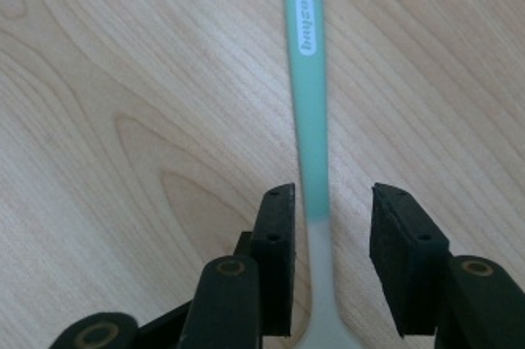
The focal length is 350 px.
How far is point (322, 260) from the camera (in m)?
0.137
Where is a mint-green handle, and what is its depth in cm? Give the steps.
Location: (305, 21)
Opposite edges: (293, 111), (325, 109)
Size in pixels = sqrt((325 - 293)^2 + (111 - 109)^2) = 32 px
True size ≈ 1.3 cm
Distance from the camera = focal length * true size / size in pixels = 350 * 1.3 / 32 = 14.2 cm
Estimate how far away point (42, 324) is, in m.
0.130
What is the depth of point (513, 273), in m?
0.146
